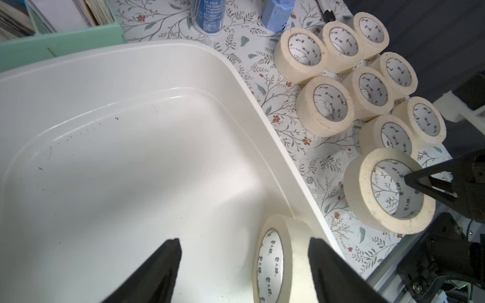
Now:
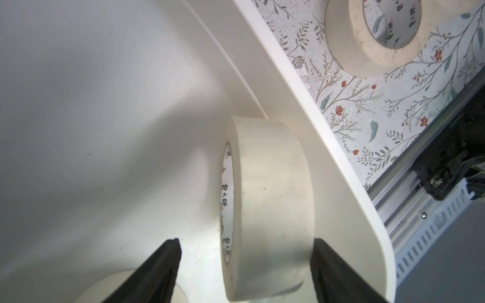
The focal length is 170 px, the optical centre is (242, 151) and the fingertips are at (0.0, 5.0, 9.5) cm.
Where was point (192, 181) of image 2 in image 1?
[236, 249]
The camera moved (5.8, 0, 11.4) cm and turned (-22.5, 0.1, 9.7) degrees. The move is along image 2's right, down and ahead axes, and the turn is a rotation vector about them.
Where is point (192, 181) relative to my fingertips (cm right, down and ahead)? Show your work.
Match in image 1: (236, 249)
Lens distortion: small
Corrected for the turn = (236, 249) rotated by (22.5, -0.1, -9.7) degrees = (246, 173)
Disparity in x = 246 - 192 = 54 px
Pixels from centre = 246 - 242 = 4 px
Depth = (focal length × move right - pixels from centre × move ahead) / disparity = (170 × 5.8 - 4 × 11.4) / 54 = (986 - 45.6) / 54 = 940.4 / 54 = 17.4 cm
Right of the camera ≈ -5.1 cm
Down from the camera ≈ 2.9 cm
From the fingertips = (right, down, depth) - fingertips = (-5.1, 2.9, 17.4) - (0.0, 5.0, 9.5) = (-5.1, -2.1, 7.9) cm
Would closing now pinch that exact spot? no
